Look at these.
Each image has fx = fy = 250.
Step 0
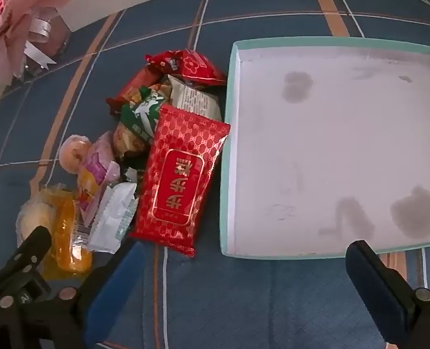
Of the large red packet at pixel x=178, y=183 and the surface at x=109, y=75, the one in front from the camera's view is the large red packet at pixel x=178, y=183.
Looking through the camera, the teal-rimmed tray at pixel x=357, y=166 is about 20.0 centimetres away.
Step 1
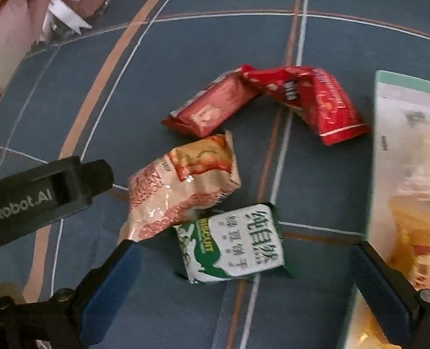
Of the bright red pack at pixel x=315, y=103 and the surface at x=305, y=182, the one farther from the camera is the surface at x=305, y=182.
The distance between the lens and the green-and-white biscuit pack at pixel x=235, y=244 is 15.0 centimetres.
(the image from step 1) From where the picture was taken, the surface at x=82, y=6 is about 30.4 centimetres away.
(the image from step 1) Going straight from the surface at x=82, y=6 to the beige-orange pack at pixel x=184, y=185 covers 38.2 centimetres.
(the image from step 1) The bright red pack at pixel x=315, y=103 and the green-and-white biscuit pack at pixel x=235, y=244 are 9.9 centimetres apart.
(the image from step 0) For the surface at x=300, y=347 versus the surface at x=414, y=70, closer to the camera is the surface at x=300, y=347.
